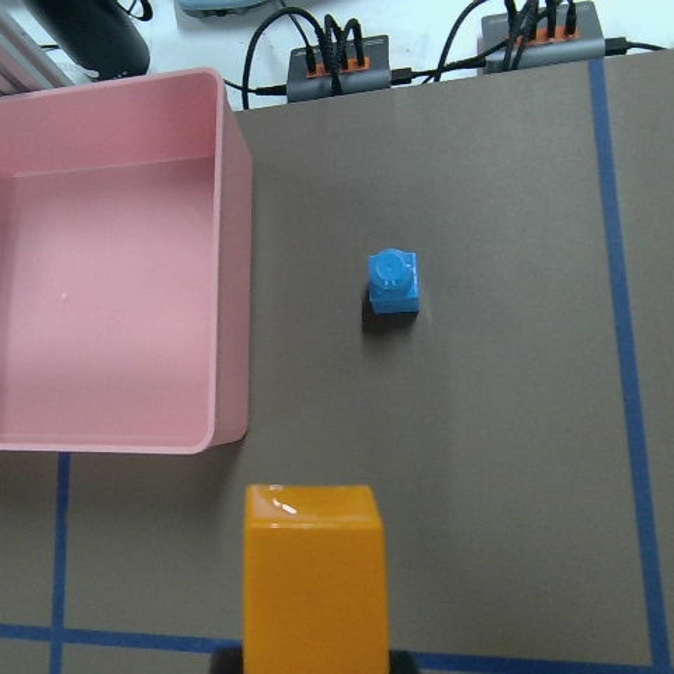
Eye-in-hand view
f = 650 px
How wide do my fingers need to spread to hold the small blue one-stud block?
1.3 in, roughly.
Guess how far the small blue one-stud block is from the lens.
Roughly 16.0 in.
